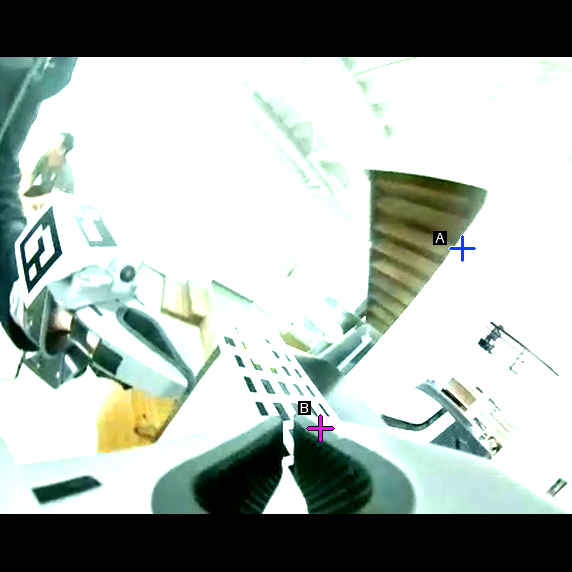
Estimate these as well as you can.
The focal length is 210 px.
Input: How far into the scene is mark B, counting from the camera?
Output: about 8.0 cm
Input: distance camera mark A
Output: about 109.1 cm
